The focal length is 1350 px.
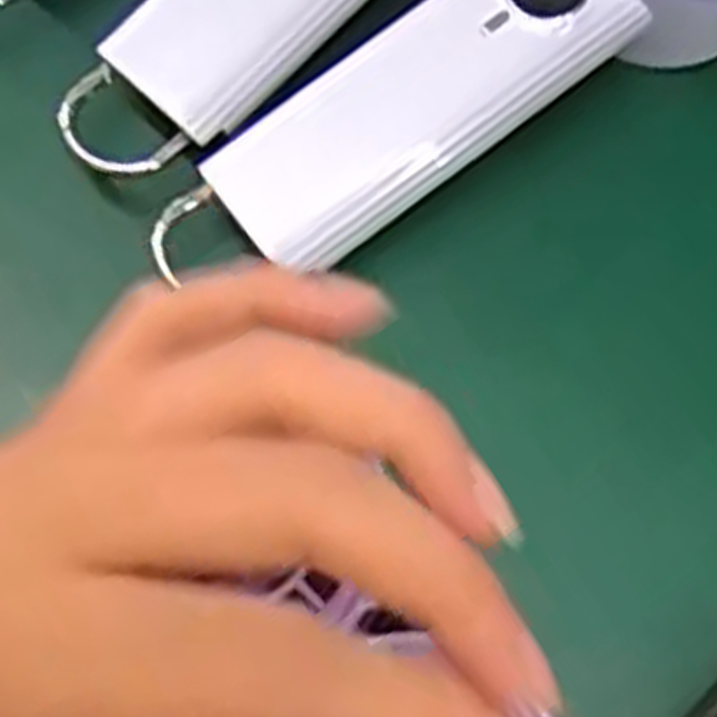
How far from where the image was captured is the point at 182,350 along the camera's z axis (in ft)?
0.756

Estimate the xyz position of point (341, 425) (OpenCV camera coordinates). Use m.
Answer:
(-0.003, 0.011, 0.220)

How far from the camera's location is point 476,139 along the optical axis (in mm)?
343

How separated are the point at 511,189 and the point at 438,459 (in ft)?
0.488

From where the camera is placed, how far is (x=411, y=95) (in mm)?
338

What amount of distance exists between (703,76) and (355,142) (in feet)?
0.341

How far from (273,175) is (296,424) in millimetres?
138

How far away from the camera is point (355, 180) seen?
1.100ft

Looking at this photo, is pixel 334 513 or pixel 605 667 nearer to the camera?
pixel 334 513

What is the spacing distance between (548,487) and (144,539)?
0.172m

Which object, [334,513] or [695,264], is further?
[695,264]

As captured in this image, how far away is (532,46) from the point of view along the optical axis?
335 mm

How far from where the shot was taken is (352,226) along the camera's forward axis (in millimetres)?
340

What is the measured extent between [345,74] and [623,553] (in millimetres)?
146

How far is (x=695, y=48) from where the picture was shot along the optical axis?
1.175 feet

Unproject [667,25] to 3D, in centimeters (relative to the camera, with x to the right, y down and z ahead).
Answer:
(8.1, -8.8, 34.7)

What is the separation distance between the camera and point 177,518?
209mm

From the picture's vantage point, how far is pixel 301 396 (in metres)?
0.220

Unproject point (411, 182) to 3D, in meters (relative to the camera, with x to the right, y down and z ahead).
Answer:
(0.014, -0.045, 0.341)

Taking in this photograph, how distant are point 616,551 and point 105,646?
0.646 feet
